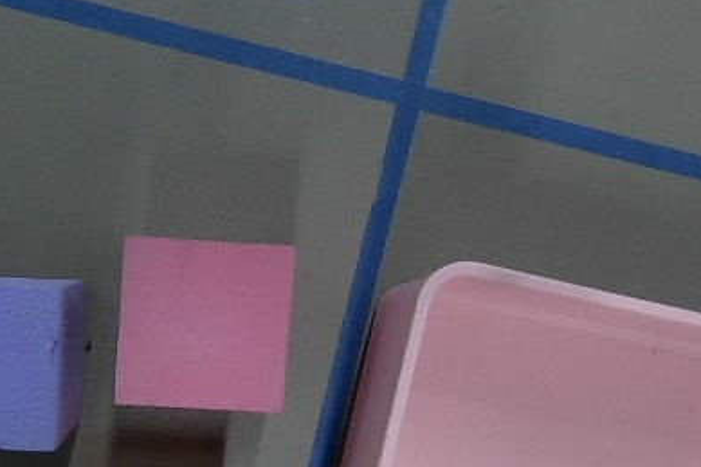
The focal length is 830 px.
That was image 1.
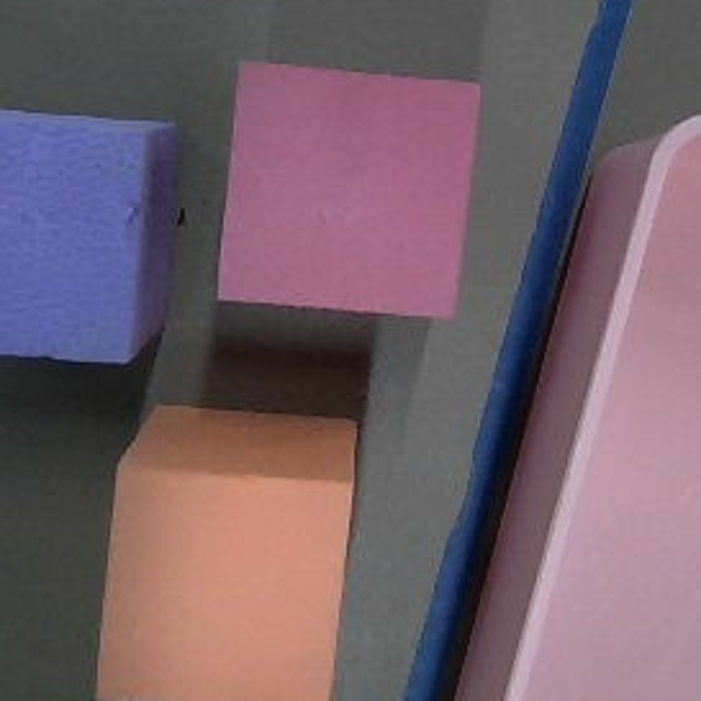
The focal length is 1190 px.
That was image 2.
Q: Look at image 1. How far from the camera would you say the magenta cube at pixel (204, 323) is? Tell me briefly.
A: Looks like 0.292 m.
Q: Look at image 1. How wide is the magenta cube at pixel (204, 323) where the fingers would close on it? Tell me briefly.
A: I'd put it at 0.060 m.
